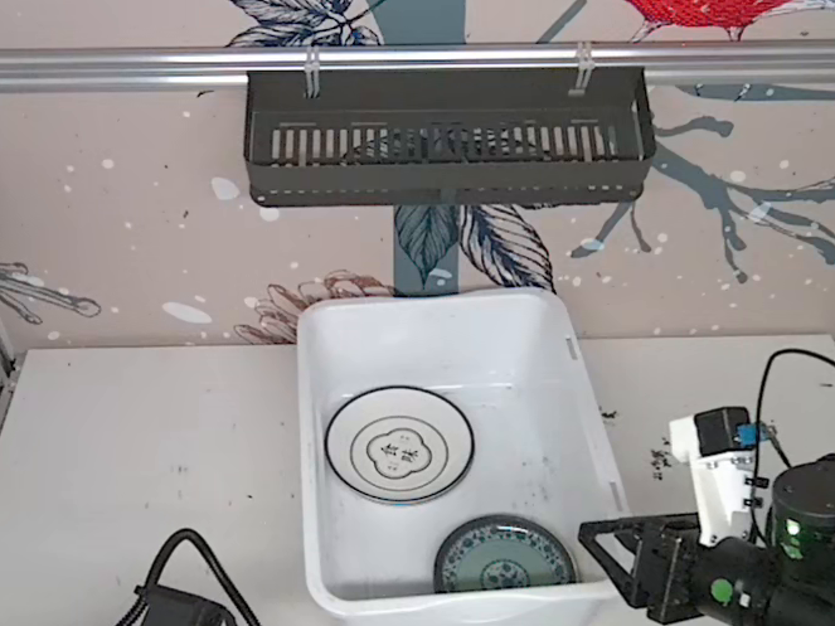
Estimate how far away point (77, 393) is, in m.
1.221
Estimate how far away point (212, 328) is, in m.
1.248
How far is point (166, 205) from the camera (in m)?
1.102
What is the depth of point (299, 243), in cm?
115.2
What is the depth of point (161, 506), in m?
1.089
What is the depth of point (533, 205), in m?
1.119
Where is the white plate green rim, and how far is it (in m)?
(388, 443), 1.111 m
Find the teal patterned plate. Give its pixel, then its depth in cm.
(496, 552), 101.9 cm
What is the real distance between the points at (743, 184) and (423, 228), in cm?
38.4
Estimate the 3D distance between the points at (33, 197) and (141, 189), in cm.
13.0
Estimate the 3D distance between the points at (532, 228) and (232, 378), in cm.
43.8
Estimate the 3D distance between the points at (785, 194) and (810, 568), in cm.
71.9
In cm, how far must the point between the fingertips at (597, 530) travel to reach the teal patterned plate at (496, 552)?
31.9
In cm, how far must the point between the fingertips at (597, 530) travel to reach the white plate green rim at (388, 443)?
43.9
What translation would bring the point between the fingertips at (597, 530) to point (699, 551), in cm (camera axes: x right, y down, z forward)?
4.8, 0.4, -9.2
